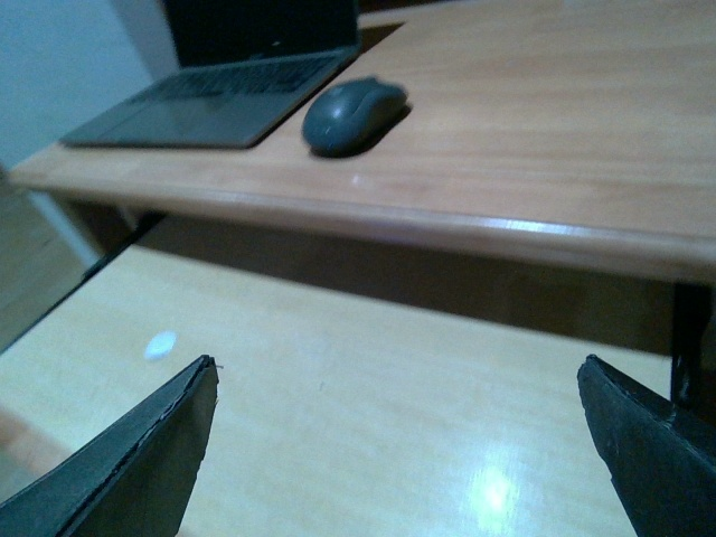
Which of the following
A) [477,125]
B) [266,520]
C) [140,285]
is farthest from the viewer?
[140,285]

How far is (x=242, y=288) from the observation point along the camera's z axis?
14.96 inches

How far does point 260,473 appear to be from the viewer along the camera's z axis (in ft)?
0.820

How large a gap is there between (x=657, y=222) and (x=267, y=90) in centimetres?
37.3

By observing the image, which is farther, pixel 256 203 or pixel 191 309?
pixel 191 309

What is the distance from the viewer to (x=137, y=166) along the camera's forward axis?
414 mm

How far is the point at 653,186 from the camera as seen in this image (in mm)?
244

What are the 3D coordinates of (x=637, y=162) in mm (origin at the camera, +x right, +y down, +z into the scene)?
(167, -67, 264)

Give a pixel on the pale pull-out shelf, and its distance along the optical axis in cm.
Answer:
(369,392), 27.4 cm

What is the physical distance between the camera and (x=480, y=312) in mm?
300

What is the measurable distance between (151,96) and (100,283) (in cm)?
26.2

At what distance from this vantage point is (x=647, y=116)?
30.0cm

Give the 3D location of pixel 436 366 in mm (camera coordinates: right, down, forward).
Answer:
(49, 58, 277)

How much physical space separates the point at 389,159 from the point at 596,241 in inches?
6.08

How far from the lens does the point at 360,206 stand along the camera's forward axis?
0.281 m

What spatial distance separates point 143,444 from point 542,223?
0.732ft

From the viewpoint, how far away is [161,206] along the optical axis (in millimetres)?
364

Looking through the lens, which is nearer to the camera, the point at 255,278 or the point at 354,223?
the point at 354,223
